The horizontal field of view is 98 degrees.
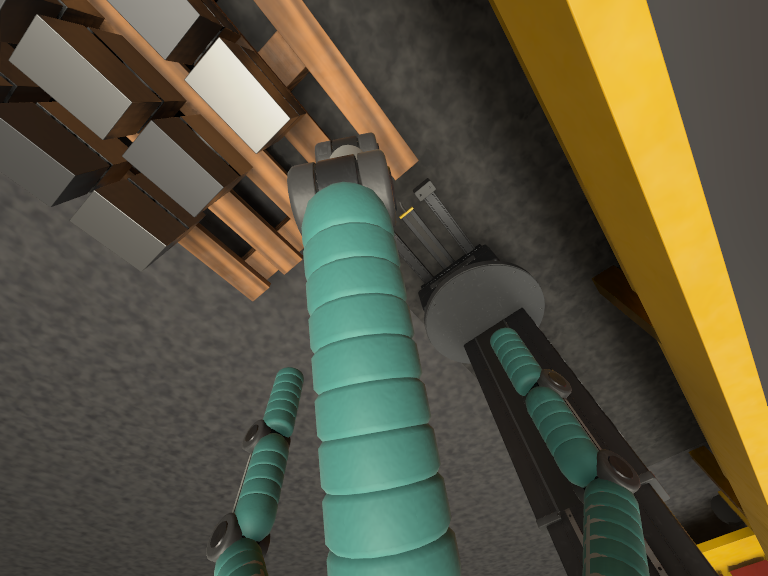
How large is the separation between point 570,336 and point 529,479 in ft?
3.192

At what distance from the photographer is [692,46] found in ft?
1.126

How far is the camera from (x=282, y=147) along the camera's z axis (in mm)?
1098

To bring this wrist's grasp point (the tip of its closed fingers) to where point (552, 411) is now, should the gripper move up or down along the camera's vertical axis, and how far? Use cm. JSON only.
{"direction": "down", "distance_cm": 4.2}

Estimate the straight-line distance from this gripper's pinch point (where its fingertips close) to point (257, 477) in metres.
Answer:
0.095

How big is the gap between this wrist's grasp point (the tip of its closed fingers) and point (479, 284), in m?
1.017

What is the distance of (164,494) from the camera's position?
203.2 centimetres

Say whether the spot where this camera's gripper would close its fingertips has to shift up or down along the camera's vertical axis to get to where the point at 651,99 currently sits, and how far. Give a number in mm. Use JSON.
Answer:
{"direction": "up", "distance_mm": 207}

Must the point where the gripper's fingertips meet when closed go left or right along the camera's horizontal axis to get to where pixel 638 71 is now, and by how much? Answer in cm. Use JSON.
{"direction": "right", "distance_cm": 25.6}

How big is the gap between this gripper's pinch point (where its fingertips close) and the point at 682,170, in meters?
0.436

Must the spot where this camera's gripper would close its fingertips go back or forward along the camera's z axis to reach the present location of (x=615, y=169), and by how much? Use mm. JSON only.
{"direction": "forward", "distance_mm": 248}

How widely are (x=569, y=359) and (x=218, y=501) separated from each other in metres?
2.242

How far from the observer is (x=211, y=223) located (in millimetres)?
1226

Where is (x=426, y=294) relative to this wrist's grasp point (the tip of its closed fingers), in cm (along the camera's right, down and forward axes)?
(16.2, 1.6, 110.1)

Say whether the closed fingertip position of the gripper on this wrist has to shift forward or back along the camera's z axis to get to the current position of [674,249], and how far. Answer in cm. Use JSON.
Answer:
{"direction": "forward", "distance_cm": 26.9}

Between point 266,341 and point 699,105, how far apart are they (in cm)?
150.5

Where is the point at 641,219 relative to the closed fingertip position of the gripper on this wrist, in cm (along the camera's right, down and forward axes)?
(34.5, -10.1, 27.3)

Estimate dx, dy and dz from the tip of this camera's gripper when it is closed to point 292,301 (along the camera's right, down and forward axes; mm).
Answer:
(-387, 48, 1238)

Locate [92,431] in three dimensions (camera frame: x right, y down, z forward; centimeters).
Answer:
(-149.9, 73.8, 172.2)

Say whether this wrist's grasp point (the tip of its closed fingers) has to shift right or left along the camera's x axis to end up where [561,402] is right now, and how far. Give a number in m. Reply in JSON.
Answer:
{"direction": "right", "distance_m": 0.075}
